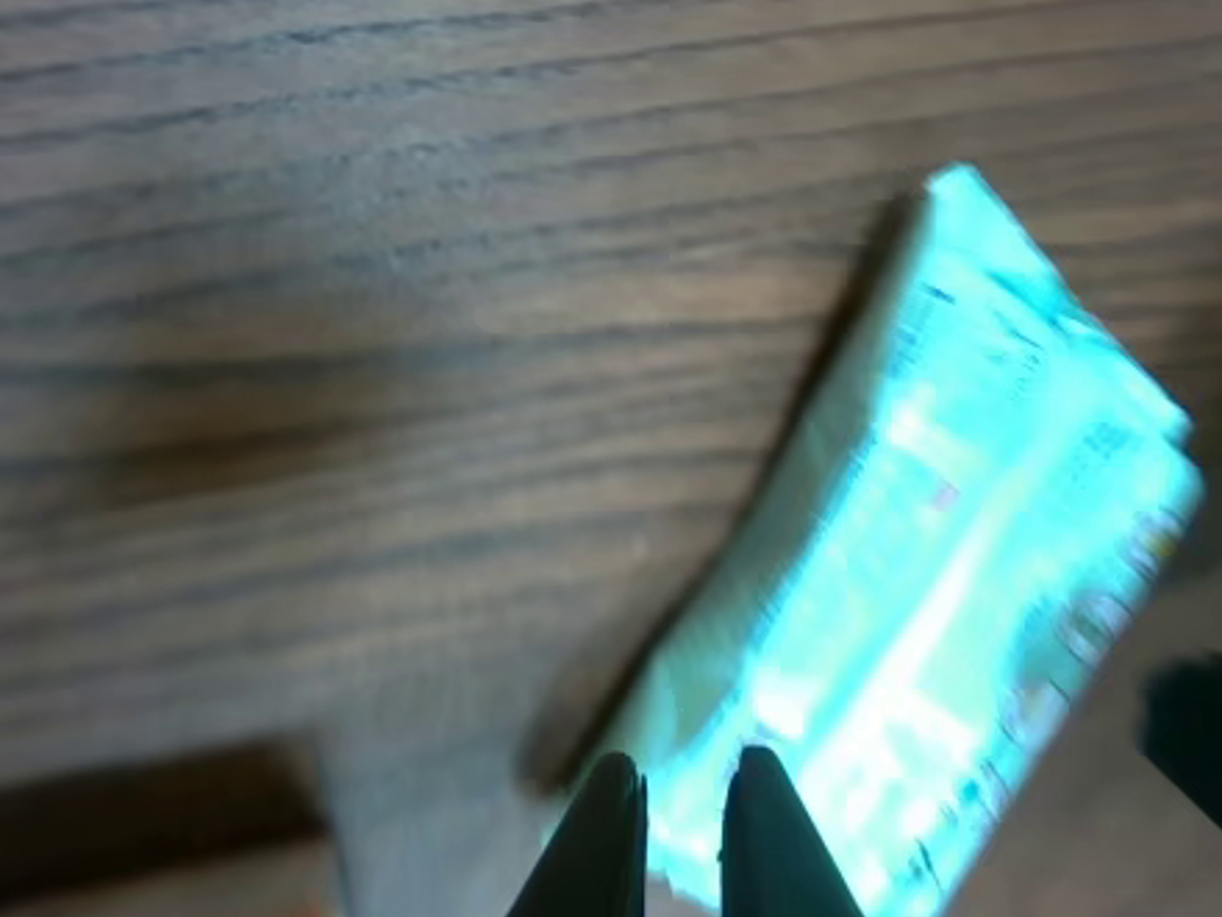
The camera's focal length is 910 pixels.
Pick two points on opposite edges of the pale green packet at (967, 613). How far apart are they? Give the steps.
Real span ≈ 6.9 cm
Endpoints: (764, 494), (1083, 681)
Span in the image = sqrt((1083 - 764)^2 + (681 - 494)^2) = 370 px
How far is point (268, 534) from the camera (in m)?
0.13
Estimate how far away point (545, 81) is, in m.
0.14
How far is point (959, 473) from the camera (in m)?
0.15
